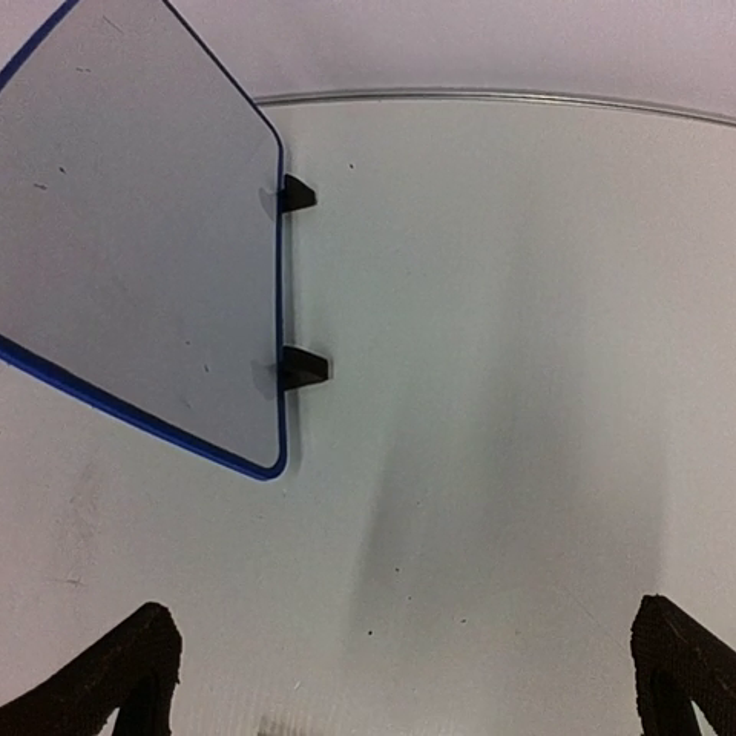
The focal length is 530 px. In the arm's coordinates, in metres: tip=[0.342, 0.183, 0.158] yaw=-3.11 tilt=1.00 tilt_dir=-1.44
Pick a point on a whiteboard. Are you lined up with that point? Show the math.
Whiteboard: pixel (105, 223)
Going straight down, the gripper lands at: (461, 644)
Error right in the image ≈ -0.140 m
Error up in the image ≈ 0.157 m
Image right, in the arm's axes = (cos(yaw), sin(yaw)) = (cos(-3.11), sin(-3.11)) = (-1.000, -0.032)
Image up, in the arm's axes = (-sin(yaw), cos(yaw)) = (0.032, -1.000)
Move = error right × image right + error up × image up = -0.140 × (-1.000, -0.032) + 0.157 × (0.032, -1.000) = (0.145, -0.153) m
Goal = tip + move = (0.342, 0.183) + (0.145, -0.153) = (0.487, 0.030) m
Distance to move = √(0.145² + (-0.153)²) = 0.211 m
Lined up (within 0.02 m)? 0.211 ≥ 0.02, so no
